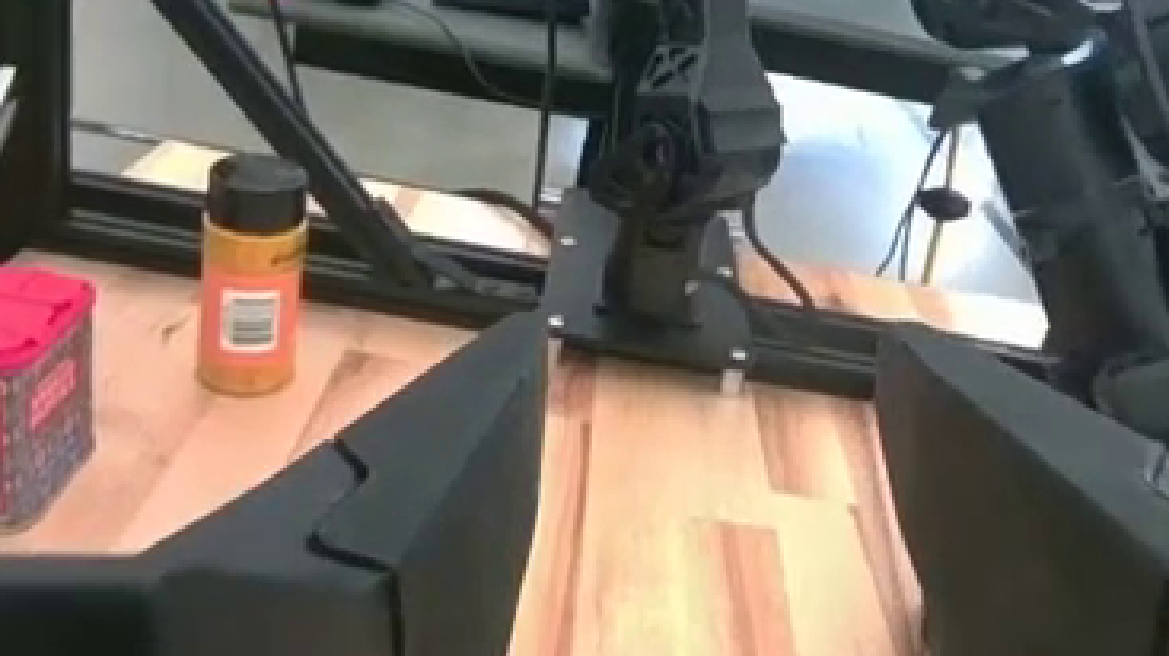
A ruler laid along the bottle would read about 116 millimetres.
Seen from the camera, the bottle lies at a depth of 484 millimetres.
The width across the bottle works out to 46 millimetres.
